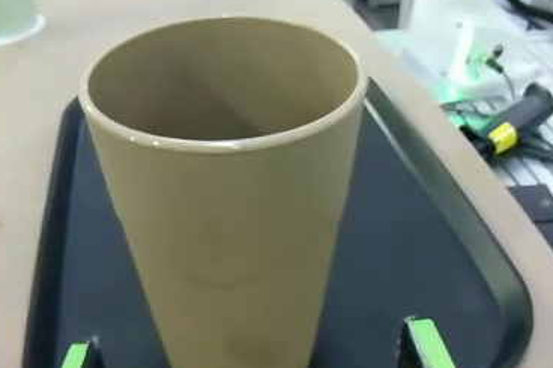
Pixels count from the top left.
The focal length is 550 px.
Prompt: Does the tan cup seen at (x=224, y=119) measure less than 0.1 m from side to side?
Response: Yes.

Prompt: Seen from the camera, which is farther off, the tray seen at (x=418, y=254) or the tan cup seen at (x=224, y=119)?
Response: The more distant is the tray.

